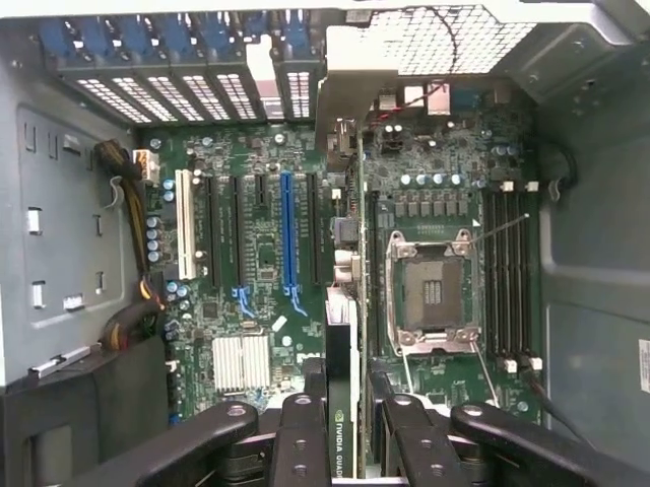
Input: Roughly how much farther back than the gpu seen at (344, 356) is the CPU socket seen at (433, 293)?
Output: 19.0 centimetres
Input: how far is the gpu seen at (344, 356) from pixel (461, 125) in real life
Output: 25.8 centimetres
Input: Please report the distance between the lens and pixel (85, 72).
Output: 21.7 centimetres
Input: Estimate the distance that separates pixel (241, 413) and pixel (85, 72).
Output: 21.3 centimetres
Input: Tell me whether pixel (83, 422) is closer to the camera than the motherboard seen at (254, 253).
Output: Yes
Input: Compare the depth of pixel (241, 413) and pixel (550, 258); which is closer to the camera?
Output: Pixel (241, 413)
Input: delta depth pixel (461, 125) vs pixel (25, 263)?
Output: 13.0 centimetres
